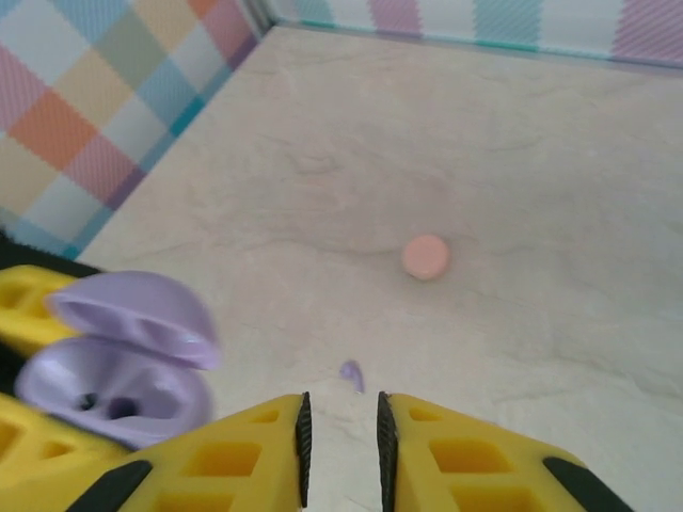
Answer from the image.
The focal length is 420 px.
When pixel columns are numbered from the left, which object has the smaller column index, the salmon-pink disc or the lid? Answer: the lid
Which side of the lid, right or left in the camera view, faces away from the salmon-pink disc? Answer: left
Subtracting the camera distance of the salmon-pink disc from that of the lid, is the result negative or positive? Answer: negative
